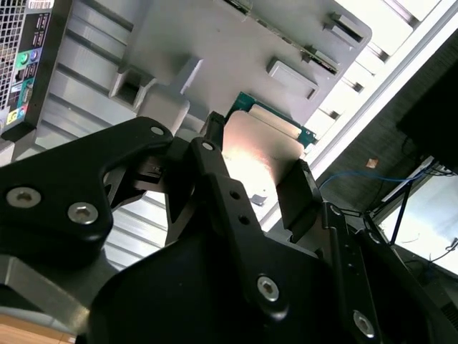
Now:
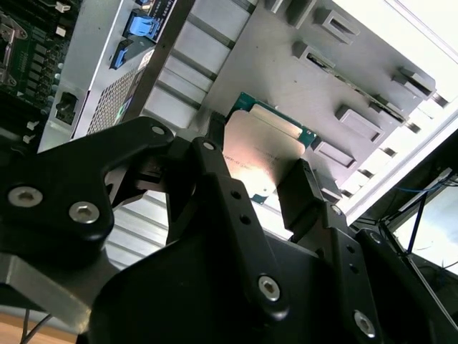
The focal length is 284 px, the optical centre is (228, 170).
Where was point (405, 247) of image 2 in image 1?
[389, 239]
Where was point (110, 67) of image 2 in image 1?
out of view
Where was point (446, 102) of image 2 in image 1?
[388, 56]
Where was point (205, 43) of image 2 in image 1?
out of view
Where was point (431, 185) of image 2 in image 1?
[414, 174]
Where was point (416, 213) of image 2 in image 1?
[400, 204]
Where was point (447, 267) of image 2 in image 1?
[435, 260]
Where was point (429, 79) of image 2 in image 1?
[363, 26]
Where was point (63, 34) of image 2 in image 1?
out of view
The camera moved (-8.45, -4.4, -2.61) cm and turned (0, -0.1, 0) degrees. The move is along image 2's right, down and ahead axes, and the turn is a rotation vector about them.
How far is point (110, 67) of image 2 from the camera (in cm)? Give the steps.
In image 1: out of view, so can't triangulate
Depth ≈ 17.2 cm
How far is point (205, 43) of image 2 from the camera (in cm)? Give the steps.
In image 1: out of view, so can't triangulate
Depth ≈ 30.2 cm
